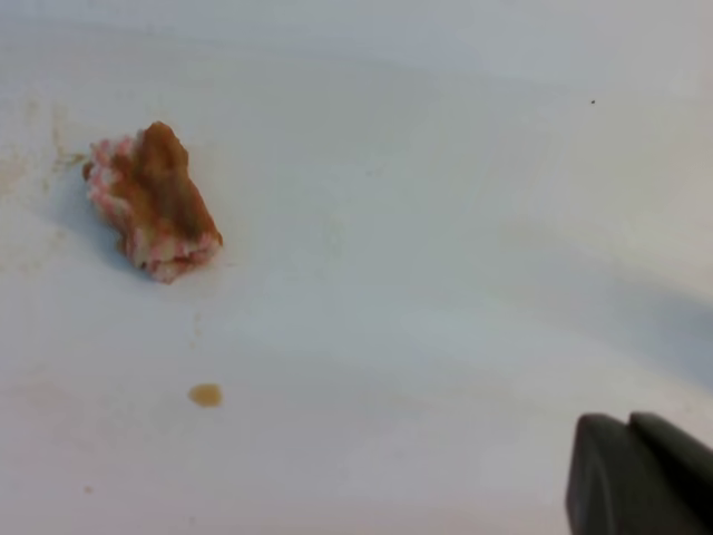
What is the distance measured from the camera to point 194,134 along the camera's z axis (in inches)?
17.49

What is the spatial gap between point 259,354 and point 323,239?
0.096m

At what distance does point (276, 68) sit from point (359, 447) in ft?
1.120

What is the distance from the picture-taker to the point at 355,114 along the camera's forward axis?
495mm

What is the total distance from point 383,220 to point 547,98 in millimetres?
240

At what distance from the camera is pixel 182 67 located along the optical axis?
1.661 feet

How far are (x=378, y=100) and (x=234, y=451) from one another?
1.058 feet

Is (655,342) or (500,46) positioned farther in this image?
(500,46)

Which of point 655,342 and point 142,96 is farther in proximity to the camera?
point 142,96

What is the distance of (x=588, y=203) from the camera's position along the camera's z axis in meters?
0.461

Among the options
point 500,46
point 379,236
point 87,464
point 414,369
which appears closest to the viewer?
point 87,464

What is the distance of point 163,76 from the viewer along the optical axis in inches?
19.38

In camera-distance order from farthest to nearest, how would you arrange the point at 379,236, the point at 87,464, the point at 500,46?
the point at 500,46, the point at 379,236, the point at 87,464

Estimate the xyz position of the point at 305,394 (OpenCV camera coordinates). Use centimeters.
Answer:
(-1.7, 4.8, 30.6)

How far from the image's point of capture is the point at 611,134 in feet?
1.763

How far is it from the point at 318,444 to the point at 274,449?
1.9cm

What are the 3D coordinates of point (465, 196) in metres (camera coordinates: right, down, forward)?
(0.079, -0.059, 0.442)

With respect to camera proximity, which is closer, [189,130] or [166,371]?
[166,371]

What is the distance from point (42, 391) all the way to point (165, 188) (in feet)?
0.409

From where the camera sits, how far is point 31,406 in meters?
0.279

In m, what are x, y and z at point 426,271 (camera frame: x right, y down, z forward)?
(0.046, -0.009, 0.382)

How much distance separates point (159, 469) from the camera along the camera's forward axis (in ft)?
0.879

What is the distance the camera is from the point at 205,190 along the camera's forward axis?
0.403 meters
